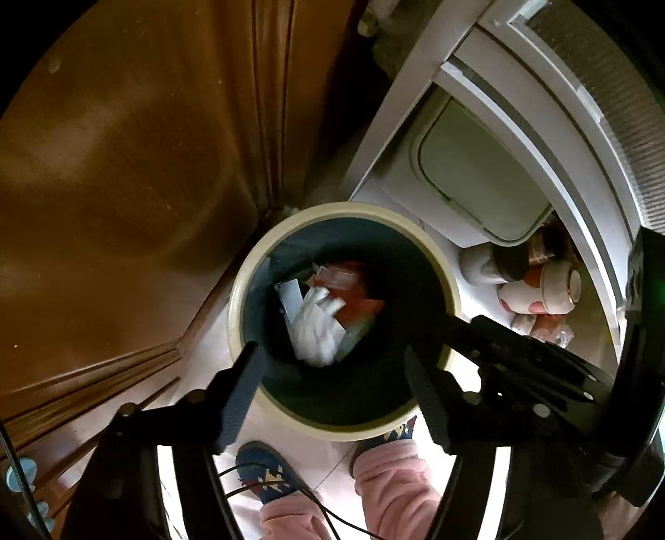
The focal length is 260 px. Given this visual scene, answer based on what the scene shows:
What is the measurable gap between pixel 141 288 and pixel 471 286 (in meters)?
0.442

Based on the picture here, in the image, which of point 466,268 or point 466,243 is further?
point 466,268

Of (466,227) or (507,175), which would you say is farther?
(466,227)

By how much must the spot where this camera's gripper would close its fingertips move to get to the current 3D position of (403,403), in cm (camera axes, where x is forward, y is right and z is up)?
(11.7, 7.8, -9.8)

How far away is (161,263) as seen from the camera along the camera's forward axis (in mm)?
150

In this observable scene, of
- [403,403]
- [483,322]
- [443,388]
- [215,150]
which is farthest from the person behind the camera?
[403,403]

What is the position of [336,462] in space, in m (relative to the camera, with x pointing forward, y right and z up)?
(0.428, 0.011, -0.374)

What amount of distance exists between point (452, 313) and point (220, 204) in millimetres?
233

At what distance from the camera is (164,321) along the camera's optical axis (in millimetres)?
215

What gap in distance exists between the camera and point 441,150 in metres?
0.194

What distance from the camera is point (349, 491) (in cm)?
42.1

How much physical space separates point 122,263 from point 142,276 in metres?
0.031

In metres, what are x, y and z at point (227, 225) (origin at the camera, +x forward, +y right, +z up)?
(0.211, -0.092, 0.049)

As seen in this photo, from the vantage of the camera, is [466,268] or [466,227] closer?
[466,227]

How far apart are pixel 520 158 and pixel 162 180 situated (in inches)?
7.37

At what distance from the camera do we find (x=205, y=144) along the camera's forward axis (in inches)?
4.17

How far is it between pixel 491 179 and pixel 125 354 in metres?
0.365

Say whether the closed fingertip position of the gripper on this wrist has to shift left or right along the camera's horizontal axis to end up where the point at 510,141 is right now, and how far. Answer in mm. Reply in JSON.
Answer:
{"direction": "right", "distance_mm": 96}

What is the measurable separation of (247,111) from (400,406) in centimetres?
28.9

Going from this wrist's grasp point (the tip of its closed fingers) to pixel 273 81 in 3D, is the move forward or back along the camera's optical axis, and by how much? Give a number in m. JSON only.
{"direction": "back", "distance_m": 0.025}

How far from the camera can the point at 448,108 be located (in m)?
0.157

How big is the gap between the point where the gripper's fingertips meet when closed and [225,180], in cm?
12.7

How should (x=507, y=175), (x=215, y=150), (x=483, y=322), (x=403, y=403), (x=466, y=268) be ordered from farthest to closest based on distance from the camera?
(x=466, y=268) → (x=403, y=403) → (x=507, y=175) → (x=483, y=322) → (x=215, y=150)

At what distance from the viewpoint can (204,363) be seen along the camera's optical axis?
386 mm

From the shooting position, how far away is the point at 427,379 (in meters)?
0.083

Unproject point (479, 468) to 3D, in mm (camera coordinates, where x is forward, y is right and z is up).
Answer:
(43, 37, -47)

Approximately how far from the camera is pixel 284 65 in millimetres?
99
